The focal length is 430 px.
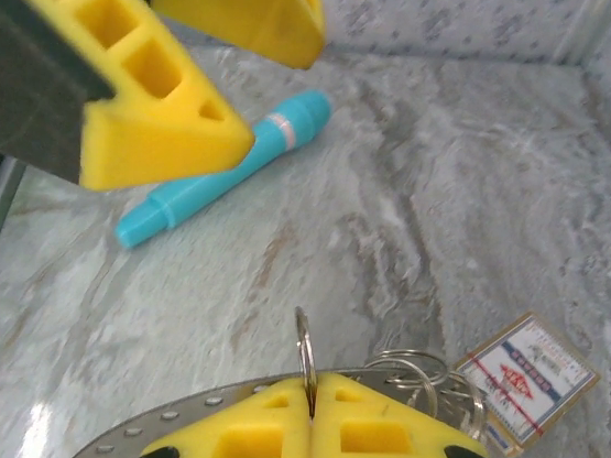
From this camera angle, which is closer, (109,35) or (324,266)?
(109,35)

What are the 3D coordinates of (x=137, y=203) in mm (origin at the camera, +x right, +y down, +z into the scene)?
(-138, -21, 352)

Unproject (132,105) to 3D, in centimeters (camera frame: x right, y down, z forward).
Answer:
(-3.2, -2.3, 8.0)

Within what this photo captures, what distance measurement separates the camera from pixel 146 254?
31.9cm

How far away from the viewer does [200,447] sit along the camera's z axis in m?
0.064

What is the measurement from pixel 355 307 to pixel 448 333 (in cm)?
6.9

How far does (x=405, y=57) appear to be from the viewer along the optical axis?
59.8 centimetres

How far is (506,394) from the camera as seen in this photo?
260 mm

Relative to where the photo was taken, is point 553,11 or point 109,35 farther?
point 553,11

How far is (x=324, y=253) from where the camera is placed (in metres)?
0.342

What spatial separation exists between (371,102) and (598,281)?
0.295m

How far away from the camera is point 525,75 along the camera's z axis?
61.2cm

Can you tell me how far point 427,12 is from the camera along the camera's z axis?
60.4cm

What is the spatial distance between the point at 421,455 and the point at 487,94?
1.904 ft

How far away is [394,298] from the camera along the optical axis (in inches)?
12.62

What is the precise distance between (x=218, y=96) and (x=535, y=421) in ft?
0.862

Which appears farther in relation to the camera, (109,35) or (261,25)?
(261,25)

